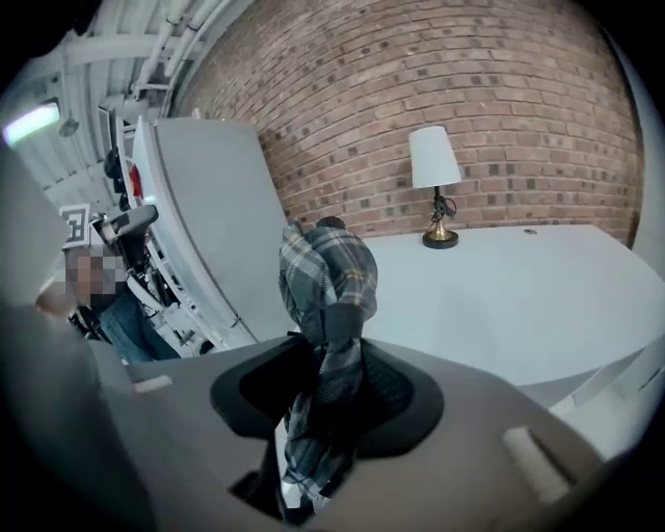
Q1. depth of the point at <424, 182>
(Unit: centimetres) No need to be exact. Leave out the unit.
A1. 40

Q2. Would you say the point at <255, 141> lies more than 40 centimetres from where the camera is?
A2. Yes

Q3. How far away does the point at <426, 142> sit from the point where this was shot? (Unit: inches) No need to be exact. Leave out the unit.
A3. 14

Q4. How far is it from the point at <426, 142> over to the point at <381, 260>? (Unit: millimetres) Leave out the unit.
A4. 394

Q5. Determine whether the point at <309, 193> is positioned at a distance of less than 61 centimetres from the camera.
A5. No

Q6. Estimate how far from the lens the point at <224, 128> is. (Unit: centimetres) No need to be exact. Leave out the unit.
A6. 49

